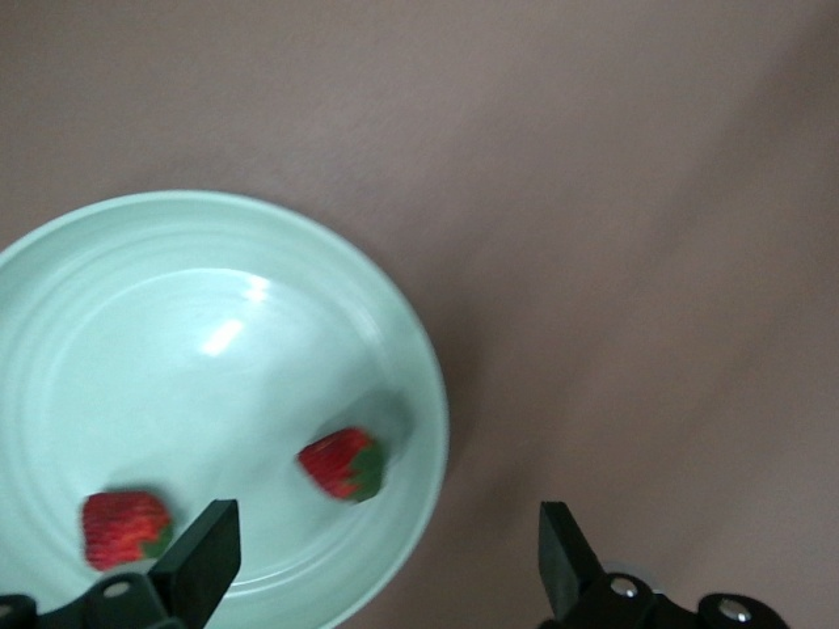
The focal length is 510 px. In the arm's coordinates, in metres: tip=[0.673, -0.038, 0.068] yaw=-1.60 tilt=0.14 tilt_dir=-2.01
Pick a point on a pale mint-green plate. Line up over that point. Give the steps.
Pale mint-green plate: at (79, 287)
Where the gripper would land: (382, 442)
Gap right in the picture ≈ -0.118 m
Gap up in the picture ≈ 0.072 m
Picture right, in the arm's axes = (cos(yaw), sin(yaw)) = (cos(-1.60), sin(-1.60)) = (-0.029, -1.000)
Picture up, in the arm's axes = (-sin(yaw), cos(yaw)) = (1.000, -0.029)
Move = gap right × picture right + gap up × picture up = -0.118 × (-0.029, -1.000) + 0.072 × (1.000, -0.029) = (0.075, 0.116) m
Target = tip + move = (0.673, -0.038) + (0.075, 0.116) = (0.748, 0.078) m
Distance to move = √(0.075² + 0.116²) = 0.138 m
Lined up already (within 0.02 m)? 0.138 ≥ 0.02, so no
